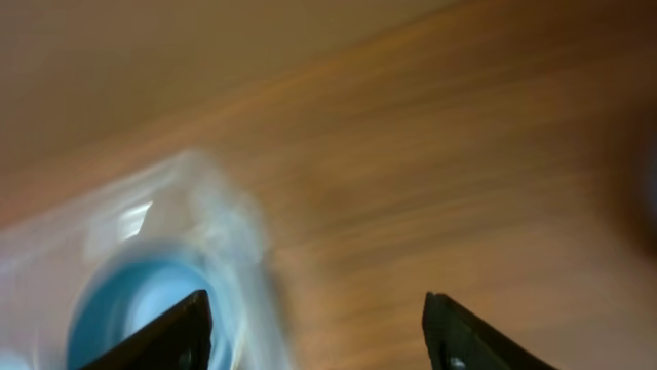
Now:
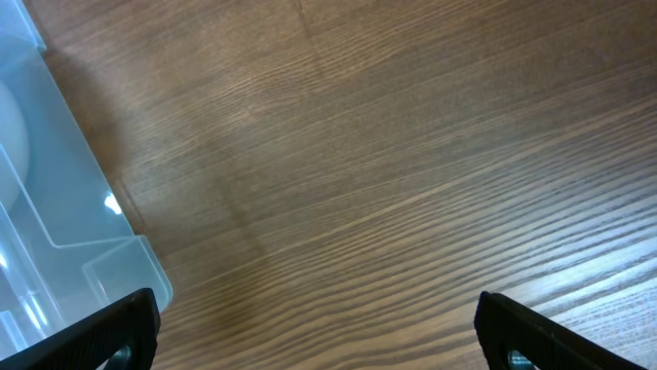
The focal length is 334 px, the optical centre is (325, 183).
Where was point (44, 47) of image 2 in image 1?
[268, 247]
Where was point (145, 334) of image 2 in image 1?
on the gripper
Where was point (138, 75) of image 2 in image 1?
[340, 285]
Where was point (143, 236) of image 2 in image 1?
out of view
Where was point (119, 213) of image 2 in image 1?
out of view
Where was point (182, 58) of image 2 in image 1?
[380, 278]
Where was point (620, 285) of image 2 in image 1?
out of view
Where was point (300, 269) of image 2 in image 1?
out of view
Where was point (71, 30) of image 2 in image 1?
[291, 237]
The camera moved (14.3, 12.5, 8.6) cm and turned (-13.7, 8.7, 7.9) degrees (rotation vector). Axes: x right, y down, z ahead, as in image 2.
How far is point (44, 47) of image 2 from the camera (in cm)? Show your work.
In image 1: (268, 247)
Lens distortion: small
Without the rotation = (268, 247) rotated by (13.7, -8.7, -7.9) degrees = (220, 178)
Parallax in x = 220 - 44 = 176 px
Pixels from centre = 220 - 325 = -105 px
Depth = (focal length * move right - pixels from centre * move ahead) / parallax = (334 * 14.3 - (-105) * 8.6) / 176 = (4776.2 - (-903)) / 176 = 5679.2 / 176 = 32.3 cm
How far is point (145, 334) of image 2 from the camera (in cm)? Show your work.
In image 1: it moves with the camera, so can't triangulate
Depth by eye: about 8.8 cm
